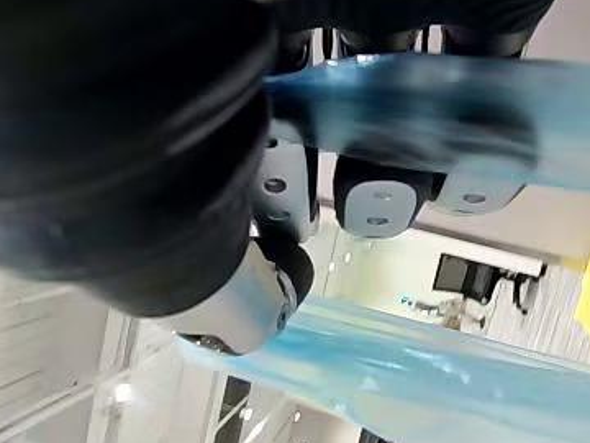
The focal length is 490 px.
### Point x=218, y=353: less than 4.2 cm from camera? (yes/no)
no

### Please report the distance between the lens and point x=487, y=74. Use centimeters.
roughly 8 cm

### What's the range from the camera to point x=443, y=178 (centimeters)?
roughly 10 cm

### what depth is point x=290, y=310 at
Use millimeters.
roughly 113 mm

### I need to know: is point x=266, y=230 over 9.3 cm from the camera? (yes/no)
yes

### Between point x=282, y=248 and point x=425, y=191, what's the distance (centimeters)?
roughly 4 cm

